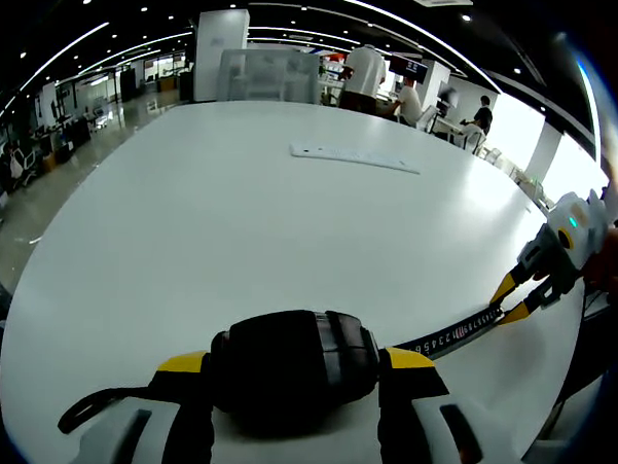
Measured from the camera, the black tape measure case near (x=297, y=369) is 63 mm away.
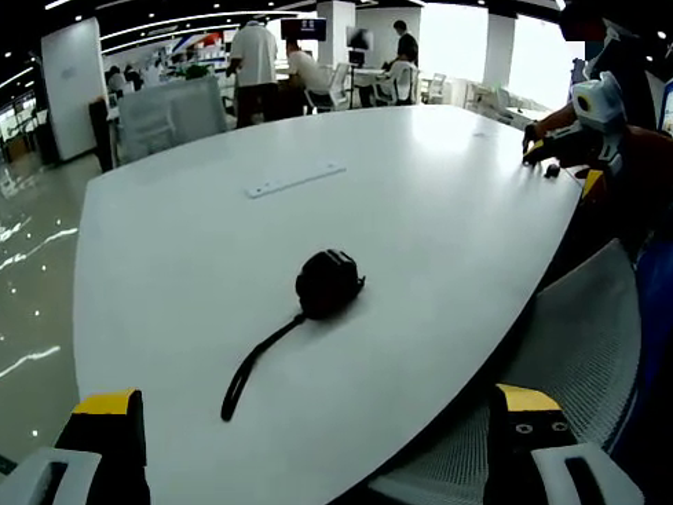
Measured from the camera, the tape measure near (x=328, y=284) is 375 mm away.
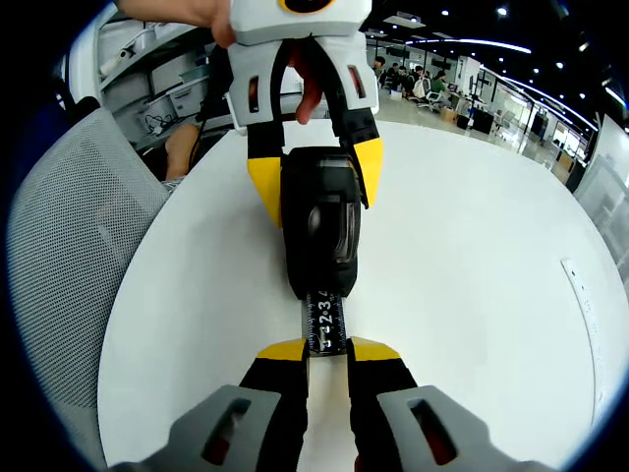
Measured from the camera, the spot at pixel (x=350, y=238) is 115 mm away.
